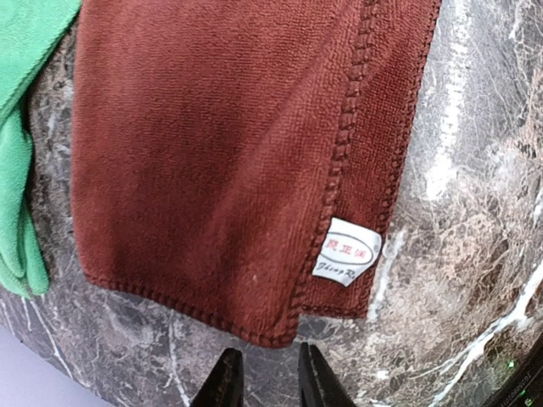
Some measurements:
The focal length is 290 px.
Which half of the photo could be discarded by mistake without losing the part of the green towel located at <49, 14>, left or right? Right
For the shortest reach from an image edge to the green towel located at <49, 14>, should the arm enter from the right or left edge? Left
